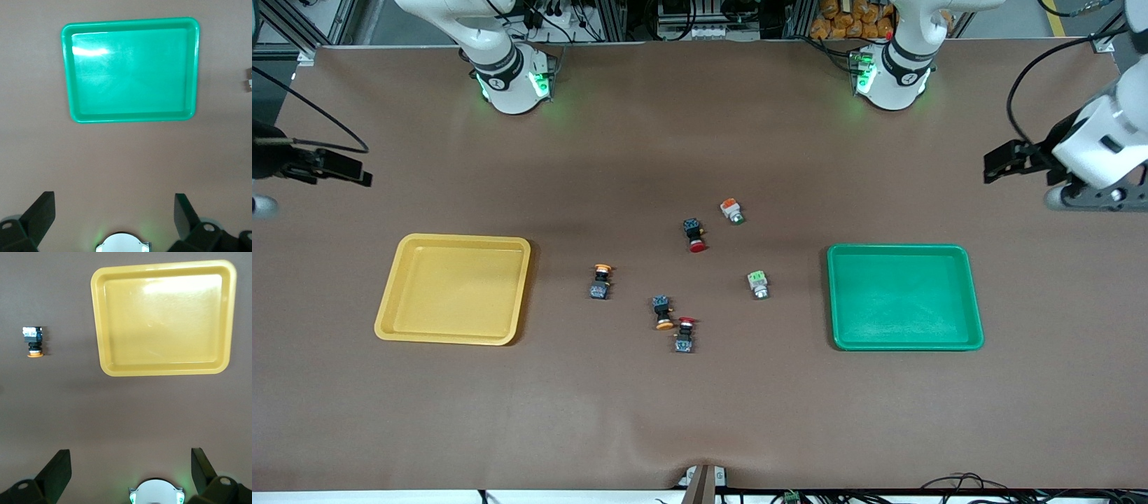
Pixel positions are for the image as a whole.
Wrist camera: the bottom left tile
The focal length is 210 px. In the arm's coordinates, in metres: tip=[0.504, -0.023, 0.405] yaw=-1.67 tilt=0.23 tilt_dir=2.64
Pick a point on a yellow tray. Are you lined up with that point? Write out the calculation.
Yellow tray: at (164, 319)
Where the gripper would land: (152, 352)
Error right in the image ≈ 0.031 m
Error up in the image ≈ 0.083 m
Image right, in the arm's axes = (cos(yaw), sin(yaw)) = (cos(-1.67), sin(-1.67)) = (-0.099, -0.995)
Image up, in the arm's axes = (-sin(yaw), cos(yaw)) = (0.995, -0.099)
Move = error right * image right + error up * image up = 0.031 * (-0.099, -0.995) + 0.083 * (0.995, -0.099) = (0.080, -0.039) m
Goal = tip + move = (0.504, -0.023) + (0.080, -0.039) = (0.584, -0.062) m
Length of the move = sqrt(0.080^2 + (-0.039)^2) = 0.089 m
Lined up (within 0.02 m)? 0.089 >= 0.02, so no
